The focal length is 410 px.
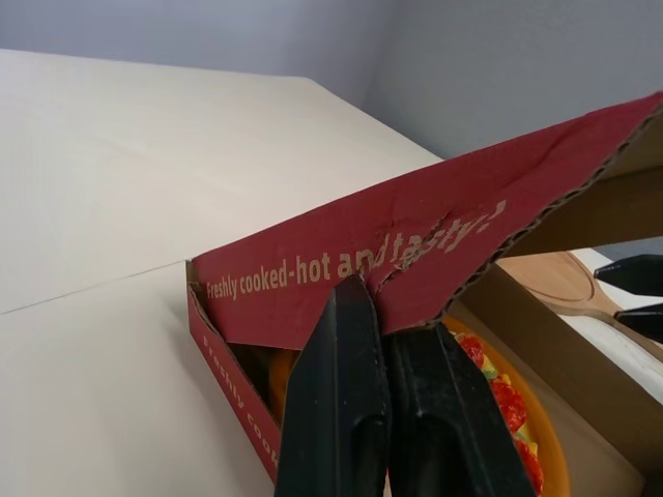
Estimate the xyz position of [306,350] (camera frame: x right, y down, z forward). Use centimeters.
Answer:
(-0.5, 1.7, 6.9)

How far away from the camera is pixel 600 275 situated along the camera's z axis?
291mm

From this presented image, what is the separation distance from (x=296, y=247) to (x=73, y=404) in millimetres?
132

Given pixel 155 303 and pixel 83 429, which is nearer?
pixel 83 429

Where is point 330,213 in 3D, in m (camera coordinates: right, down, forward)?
(-0.001, -0.010, 0.118)

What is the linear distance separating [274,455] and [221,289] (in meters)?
0.07

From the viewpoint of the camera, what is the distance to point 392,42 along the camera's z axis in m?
0.86

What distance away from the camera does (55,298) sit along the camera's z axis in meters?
0.22

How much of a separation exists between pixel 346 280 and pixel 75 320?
7.33 inches

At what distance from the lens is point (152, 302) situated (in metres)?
0.24

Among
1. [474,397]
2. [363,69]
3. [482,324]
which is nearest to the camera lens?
[474,397]

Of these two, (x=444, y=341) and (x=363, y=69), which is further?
(x=363, y=69)

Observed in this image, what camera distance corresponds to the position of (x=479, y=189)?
0.265 feet

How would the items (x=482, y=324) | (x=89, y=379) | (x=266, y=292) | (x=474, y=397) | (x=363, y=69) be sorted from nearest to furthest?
1. (x=474, y=397)
2. (x=266, y=292)
3. (x=89, y=379)
4. (x=482, y=324)
5. (x=363, y=69)

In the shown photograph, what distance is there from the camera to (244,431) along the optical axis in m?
0.19

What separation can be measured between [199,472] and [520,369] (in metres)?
0.25

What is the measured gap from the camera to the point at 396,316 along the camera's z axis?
0.235 feet

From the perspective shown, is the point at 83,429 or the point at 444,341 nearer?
the point at 444,341

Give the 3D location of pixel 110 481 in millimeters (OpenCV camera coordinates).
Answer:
(-88, 92, 158)

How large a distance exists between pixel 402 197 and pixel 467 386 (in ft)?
0.16

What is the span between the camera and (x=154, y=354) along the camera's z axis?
0.685 ft

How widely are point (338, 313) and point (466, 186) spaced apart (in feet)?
0.12

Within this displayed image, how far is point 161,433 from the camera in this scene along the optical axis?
0.588 ft
